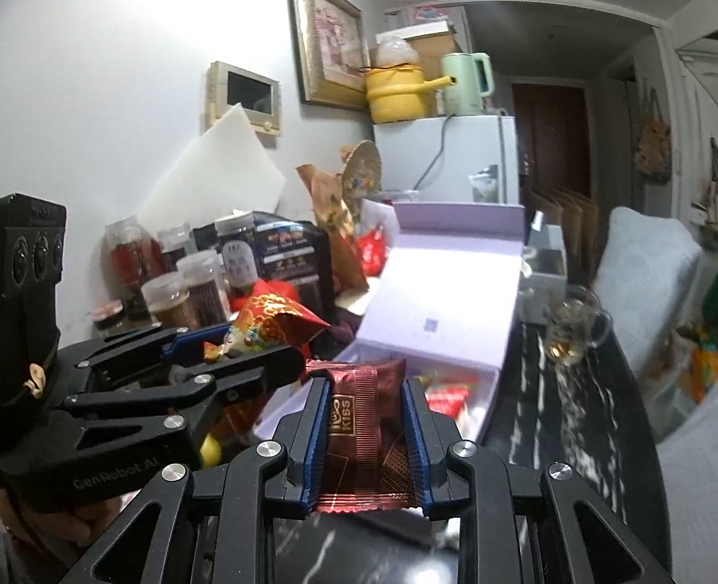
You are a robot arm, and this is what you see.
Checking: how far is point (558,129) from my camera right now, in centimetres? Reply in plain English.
From where the picture was taken, point (558,129) is about 280.6cm away.
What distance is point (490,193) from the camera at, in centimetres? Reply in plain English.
The estimated depth of point (490,193) from the camera is 71.8cm.
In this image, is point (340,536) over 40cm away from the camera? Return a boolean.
false
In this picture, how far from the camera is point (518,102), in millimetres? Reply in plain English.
The camera sees point (518,102) at a depth of 2896mm.
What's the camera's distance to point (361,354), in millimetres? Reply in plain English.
The z-distance from the camera to point (361,354) is 486mm.
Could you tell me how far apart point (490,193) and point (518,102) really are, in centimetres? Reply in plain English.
The estimated distance from point (518,102) to point (490,193) is 328.7cm.
